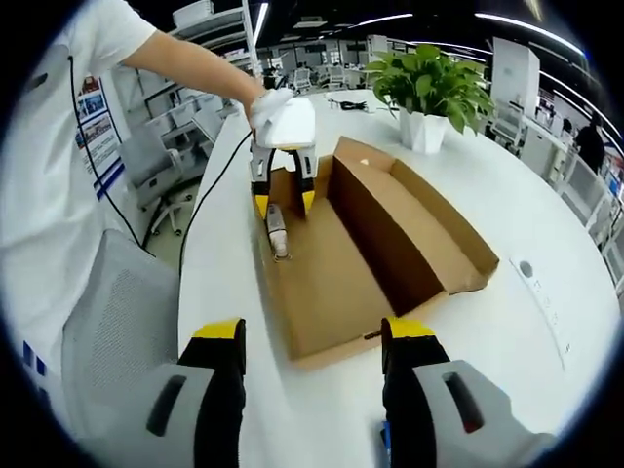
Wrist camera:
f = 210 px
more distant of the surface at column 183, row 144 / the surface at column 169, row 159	The surface at column 183, row 144.
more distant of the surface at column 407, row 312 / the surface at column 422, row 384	The surface at column 407, row 312.
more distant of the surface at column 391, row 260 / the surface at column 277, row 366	The surface at column 391, row 260.
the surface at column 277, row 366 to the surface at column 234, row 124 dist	1.166 meters.
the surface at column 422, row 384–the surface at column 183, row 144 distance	2.917 meters.
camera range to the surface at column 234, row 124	0.991 meters.
